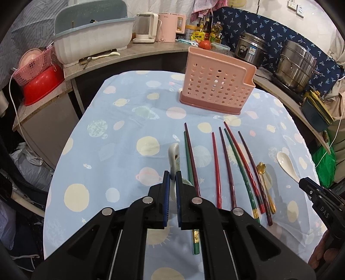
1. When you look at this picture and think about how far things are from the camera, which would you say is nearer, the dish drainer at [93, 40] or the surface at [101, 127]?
Should be the surface at [101, 127].
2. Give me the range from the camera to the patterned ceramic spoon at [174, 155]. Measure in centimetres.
Depth: 13.4 cm.
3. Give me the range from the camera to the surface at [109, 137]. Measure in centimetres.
Maybe 25.7 cm.
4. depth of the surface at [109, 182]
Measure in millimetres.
199 mm.
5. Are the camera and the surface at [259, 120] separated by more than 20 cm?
Yep.
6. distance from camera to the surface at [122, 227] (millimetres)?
I'd say 60 mm.
